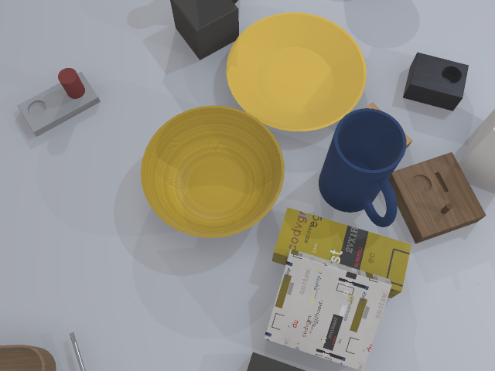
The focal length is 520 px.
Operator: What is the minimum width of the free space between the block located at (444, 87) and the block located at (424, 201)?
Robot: 6.7 centimeters
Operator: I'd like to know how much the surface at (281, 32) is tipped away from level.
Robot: 35 deg
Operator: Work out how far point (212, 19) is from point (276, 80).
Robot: 10.3 centimeters
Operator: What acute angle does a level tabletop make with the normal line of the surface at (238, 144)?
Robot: 46 deg
